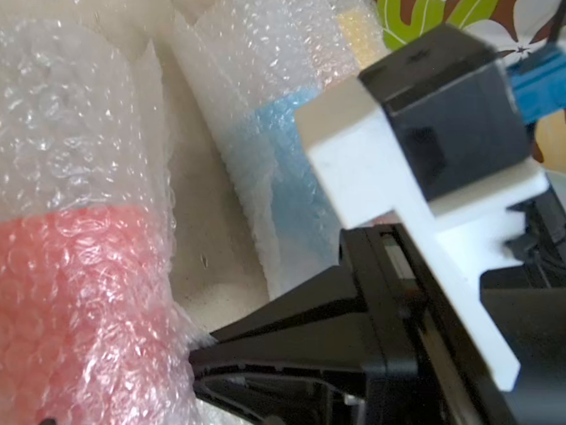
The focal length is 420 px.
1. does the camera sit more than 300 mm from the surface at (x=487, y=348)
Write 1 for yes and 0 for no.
0
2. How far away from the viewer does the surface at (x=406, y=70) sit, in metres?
Around 0.12 m.
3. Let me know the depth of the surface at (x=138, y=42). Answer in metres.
Around 0.33 m.
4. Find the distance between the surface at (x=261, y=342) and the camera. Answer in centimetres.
Around 16 cm.
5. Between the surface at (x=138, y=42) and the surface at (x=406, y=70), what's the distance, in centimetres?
Around 28 cm.
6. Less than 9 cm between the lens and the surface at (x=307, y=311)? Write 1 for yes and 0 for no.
0
